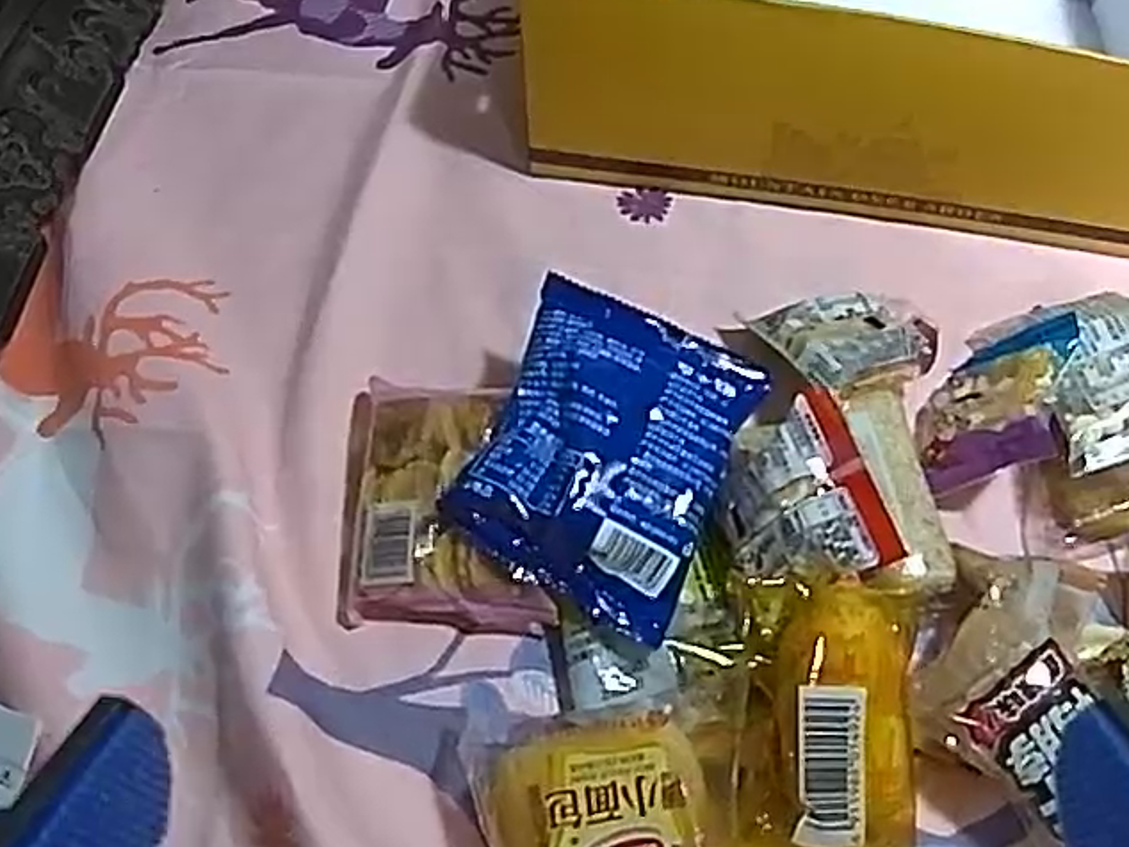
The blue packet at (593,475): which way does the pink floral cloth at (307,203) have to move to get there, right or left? Right.
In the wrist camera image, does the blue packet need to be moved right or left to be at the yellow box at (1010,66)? Right.
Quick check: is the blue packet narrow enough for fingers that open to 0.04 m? No.
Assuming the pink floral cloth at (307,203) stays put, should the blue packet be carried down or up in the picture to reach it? Up.
